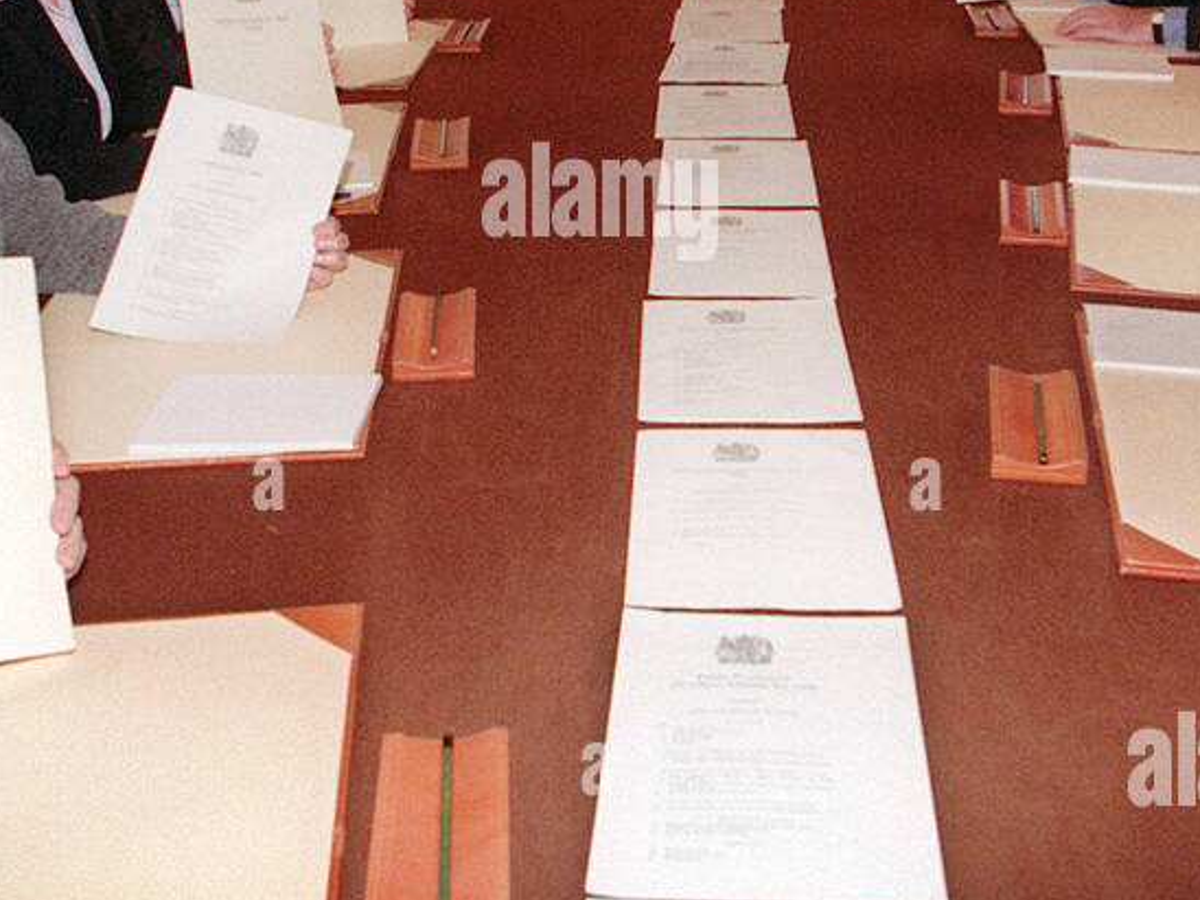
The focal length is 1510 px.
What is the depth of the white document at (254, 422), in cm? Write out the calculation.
Edge pixels: (147, 418), (370, 416)
Physical span ≈ 22.2 cm
Apparent span = √((370 - 147)² + (418 - 416)²) = 223 px
Depth = focal length · physical span / apparent span = 1510 · 22.2 / 223 = 150.3 cm
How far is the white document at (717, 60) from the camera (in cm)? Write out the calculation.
Edge pixels: (666, 62), (786, 63)
Physical span ≈ 22.1 cm
Apparent span = √((786 - 666)² + (63 - 62)²) = 120 px
Depth = focal length · physical span / apparent span = 1510 · 22.1 / 120 = 278.1 cm
